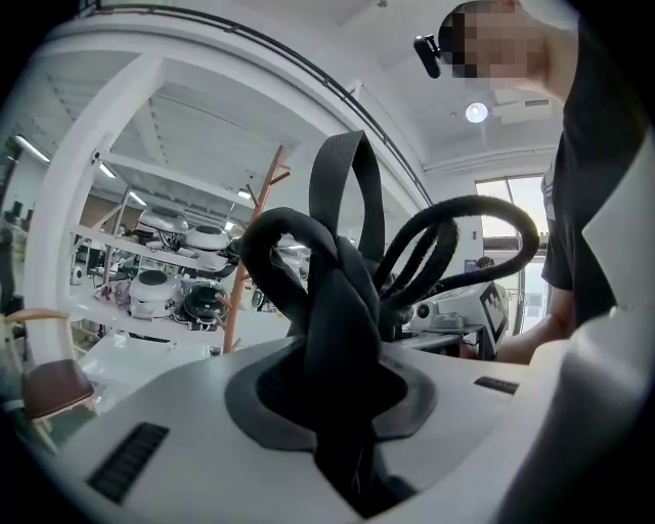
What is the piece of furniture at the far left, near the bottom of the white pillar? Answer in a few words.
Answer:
A wooden chair
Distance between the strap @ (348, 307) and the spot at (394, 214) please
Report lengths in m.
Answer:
It comes to 2.77 meters.
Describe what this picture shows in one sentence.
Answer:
A fisheye view shows black looped straps rising from an opening in a pale surface, with a person in dark clothes on the right and shelves of appliances in a bright white room behind.
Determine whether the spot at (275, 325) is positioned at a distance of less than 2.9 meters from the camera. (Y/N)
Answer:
Y
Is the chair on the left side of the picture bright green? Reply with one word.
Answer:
No
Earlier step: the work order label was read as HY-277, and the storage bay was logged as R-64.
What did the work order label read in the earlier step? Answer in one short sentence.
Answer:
The work order label read HY-277.
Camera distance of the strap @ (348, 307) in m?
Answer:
Approximately 0.08 meters.
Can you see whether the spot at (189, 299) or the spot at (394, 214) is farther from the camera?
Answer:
The spot at (394, 214) is the farther one.
